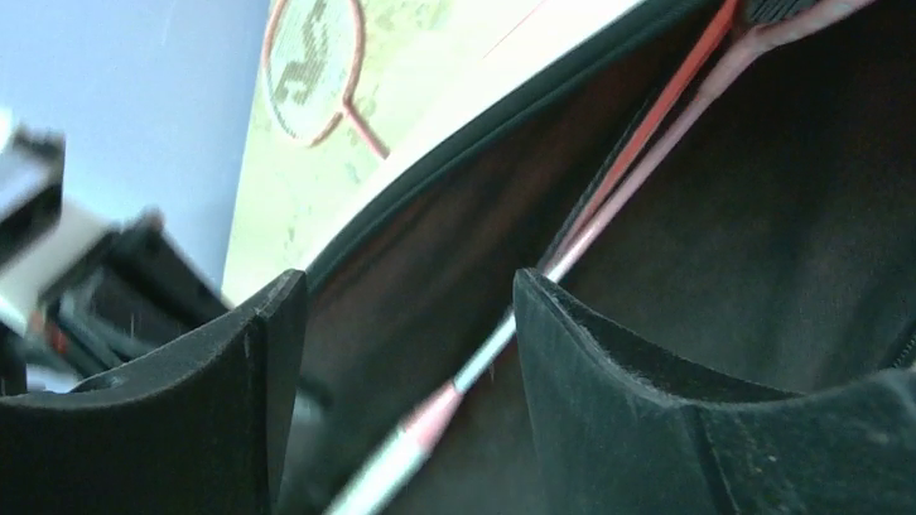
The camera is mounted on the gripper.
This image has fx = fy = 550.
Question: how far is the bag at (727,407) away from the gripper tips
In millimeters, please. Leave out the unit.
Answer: 107

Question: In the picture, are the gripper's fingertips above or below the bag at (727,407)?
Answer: above

